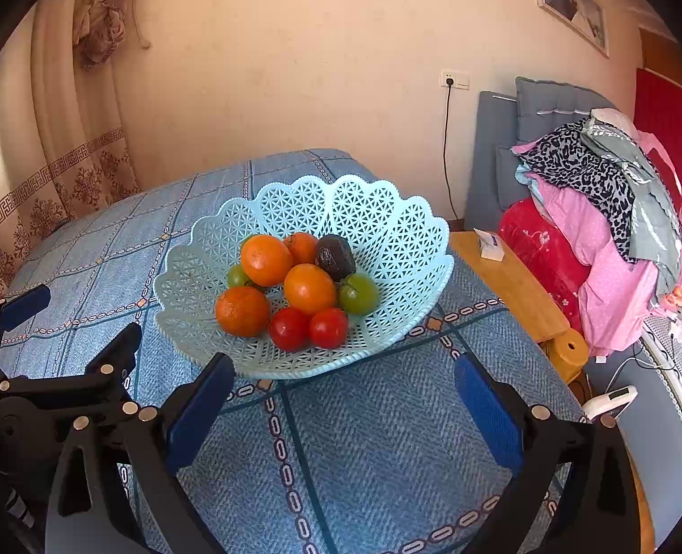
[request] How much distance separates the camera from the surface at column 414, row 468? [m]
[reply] 0.116
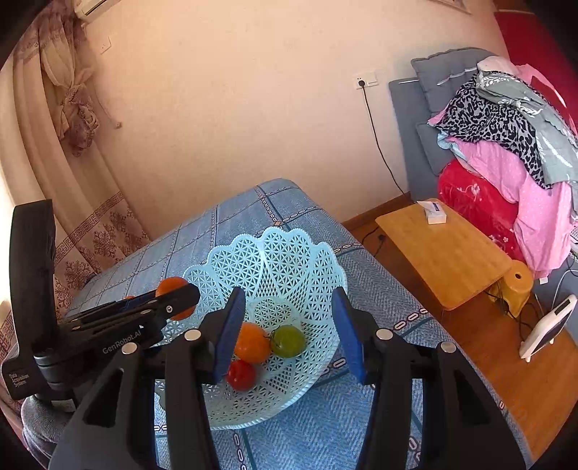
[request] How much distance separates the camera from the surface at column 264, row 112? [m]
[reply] 1.026
